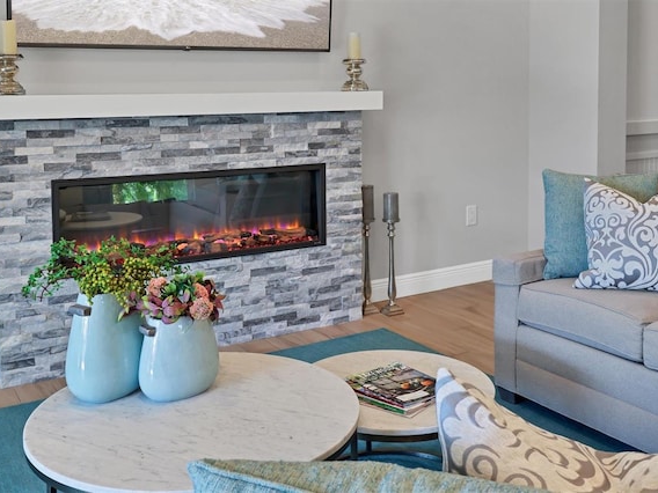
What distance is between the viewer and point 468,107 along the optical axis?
4914 mm

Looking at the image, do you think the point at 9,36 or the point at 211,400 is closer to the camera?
the point at 211,400

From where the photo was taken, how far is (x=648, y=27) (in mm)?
5136

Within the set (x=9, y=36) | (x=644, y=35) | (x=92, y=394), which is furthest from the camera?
(x=644, y=35)

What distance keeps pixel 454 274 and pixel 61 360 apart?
8.06 ft

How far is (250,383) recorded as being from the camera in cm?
221

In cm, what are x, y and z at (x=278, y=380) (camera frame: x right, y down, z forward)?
(-14, 37, 223)

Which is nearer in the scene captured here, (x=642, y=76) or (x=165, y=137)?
(x=165, y=137)

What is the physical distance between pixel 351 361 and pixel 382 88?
238cm

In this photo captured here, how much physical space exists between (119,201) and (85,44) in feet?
2.36

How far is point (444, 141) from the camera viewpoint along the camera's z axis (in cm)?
485

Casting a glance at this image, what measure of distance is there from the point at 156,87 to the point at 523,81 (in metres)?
2.42

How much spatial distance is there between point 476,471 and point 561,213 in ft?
7.22

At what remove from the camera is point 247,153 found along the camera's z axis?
13.0 ft

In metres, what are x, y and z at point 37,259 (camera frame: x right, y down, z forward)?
(-1.24, 0.06, 3.48)

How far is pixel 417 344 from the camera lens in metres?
3.91

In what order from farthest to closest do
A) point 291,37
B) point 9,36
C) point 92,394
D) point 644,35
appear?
point 644,35 > point 291,37 > point 9,36 > point 92,394

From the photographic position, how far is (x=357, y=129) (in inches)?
167

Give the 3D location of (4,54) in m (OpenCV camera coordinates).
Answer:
(-1.34, -0.79, 3.36)

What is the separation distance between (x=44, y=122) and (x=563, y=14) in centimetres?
312

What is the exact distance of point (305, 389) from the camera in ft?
7.07

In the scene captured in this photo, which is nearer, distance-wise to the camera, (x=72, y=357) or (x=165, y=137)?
(x=72, y=357)

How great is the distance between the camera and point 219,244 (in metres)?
4.02
